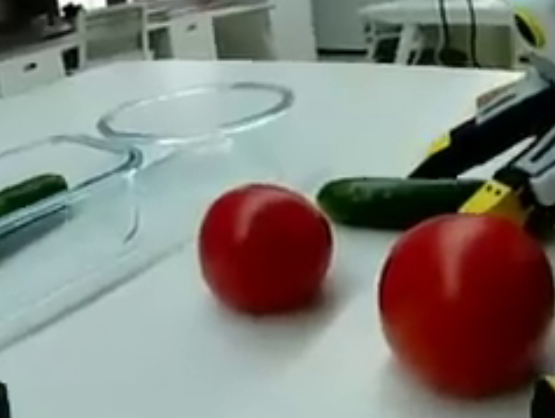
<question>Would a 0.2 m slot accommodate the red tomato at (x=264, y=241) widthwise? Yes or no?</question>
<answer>yes</answer>
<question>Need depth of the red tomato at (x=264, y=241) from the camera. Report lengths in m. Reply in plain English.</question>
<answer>Roughly 0.227 m.</answer>
